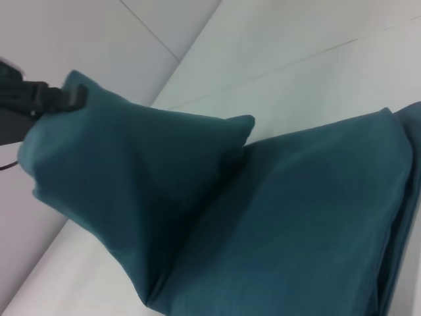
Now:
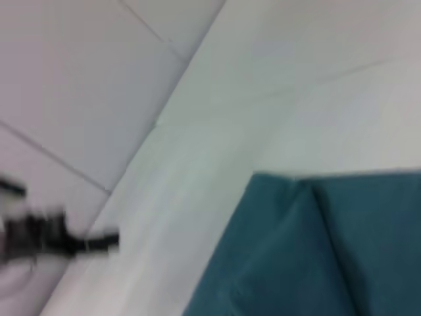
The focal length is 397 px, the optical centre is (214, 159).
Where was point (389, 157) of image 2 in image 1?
[356, 113]
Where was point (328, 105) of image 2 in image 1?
[306, 78]
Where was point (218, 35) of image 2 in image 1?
[210, 33]
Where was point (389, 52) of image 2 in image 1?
[362, 30]
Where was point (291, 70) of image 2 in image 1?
[275, 54]
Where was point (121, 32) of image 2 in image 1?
[117, 25]
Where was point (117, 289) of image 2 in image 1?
[97, 258]
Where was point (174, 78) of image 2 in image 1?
[166, 73]
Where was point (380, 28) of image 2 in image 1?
[356, 11]
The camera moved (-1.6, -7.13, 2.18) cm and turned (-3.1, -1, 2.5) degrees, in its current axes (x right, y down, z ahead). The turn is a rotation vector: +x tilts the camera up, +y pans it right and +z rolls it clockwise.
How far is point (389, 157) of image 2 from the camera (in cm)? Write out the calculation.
Same point in image 1: (356, 113)
Lens distortion: small
With the camera's turn undone = (356, 113) rotated by (3.1, 1, -2.5) degrees = (362, 84)
Disparity in y = 84 − 157 = -73 px
Pixels from centre = 84 − 159 = -75 px
Depth = (focal length × move down − pixels from centre × move ahead) / disparity = (397 × (-7.13) − (-75) × 2.18) / (-73) = (-2830.61 − (-163.5)) / (-73) = -2667.11 / (-73) = 36.5 cm
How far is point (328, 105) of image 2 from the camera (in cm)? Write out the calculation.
Same point in image 1: (306, 78)
Lens distortion: small
With the camera's turn undone = (306, 78) rotated by (3.1, 1, -2.5) degrees = (310, 51)
Disparity in y = 51 − 105 = -54 px
Pixels from centre = 51 − 159 = -108 px
Depth = (focal length × move down − pixels from centre × move ahead) / disparity = (397 × (-7.13) − (-108) × 2.18) / (-54) = (-2830.61 − (-235.44)) / (-54) = -2595.17 / (-54) = 48.1 cm
